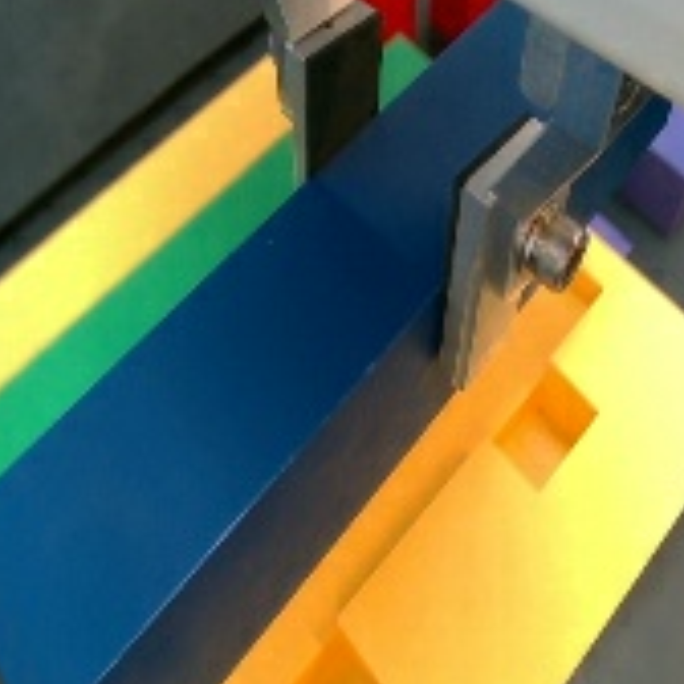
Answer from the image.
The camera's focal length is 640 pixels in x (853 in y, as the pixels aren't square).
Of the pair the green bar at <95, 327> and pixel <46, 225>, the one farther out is pixel <46, 225>.
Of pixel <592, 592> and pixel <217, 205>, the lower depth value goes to pixel <592, 592>.
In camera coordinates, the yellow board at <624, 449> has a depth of 21.1 cm.
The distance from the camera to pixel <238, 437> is 11.1 cm.
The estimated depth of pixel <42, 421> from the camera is 20.1 cm.
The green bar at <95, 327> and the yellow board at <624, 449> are 18.0 cm apart.
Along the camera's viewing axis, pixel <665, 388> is 21.9 cm out.
